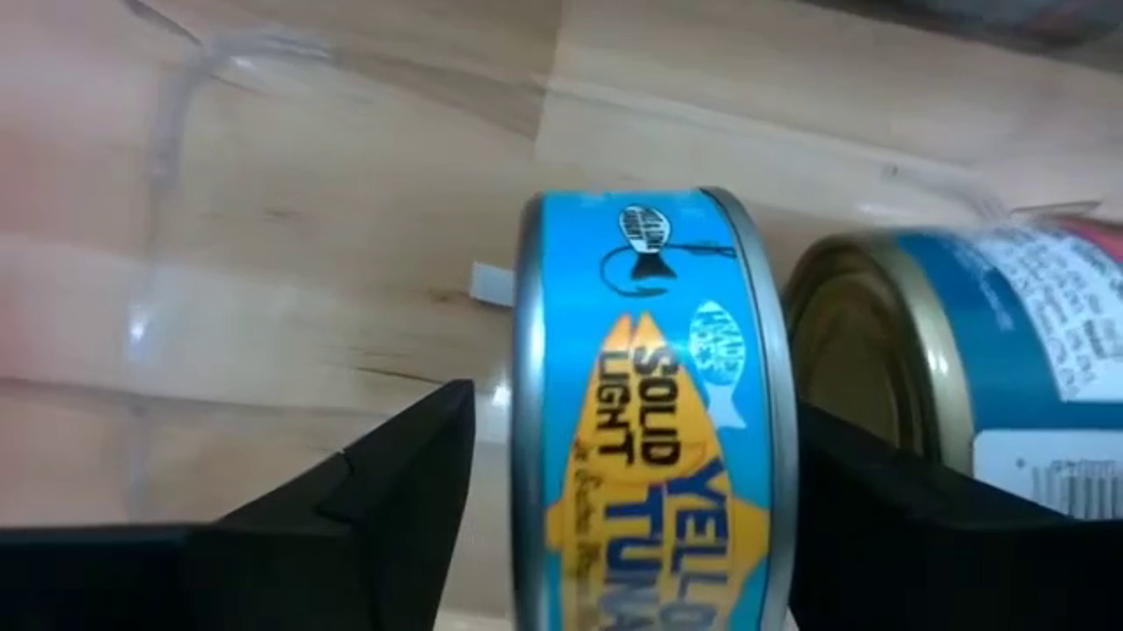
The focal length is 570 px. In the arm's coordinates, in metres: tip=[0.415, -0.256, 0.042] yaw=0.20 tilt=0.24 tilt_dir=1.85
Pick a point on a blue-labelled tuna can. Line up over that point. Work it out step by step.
Blue-labelled tuna can: at (650, 421)
Where the gripper would land: (614, 408)
Error right in the image ~ 0.001 m
Error up in the image ~ 0.010 m (measured parallel to the ground, though from here the point appears below the landing spot)
Image right, in the arm's axes = (cos(yaw), sin(yaw)) = (cos(0.20), sin(0.20)) = (0.980, 0.199)
Image up, in the arm's axes = (-sin(yaw), cos(yaw)) = (-0.199, 0.980)
Move = error right * image right + error up * image up = 0.001 * (0.980, 0.199) + 0.010 * (-0.199, 0.980) = (-0.001, 0.010) m
Target = tip + move = (0.415, -0.256) + (-0.001, 0.010) = (0.414, -0.246) m
Distance to move = sqrt((-0.001)**2 + 0.010**2) = 0.010 m
Already lined up (within 0.02 m)? 0.010 < 0.02, so yes
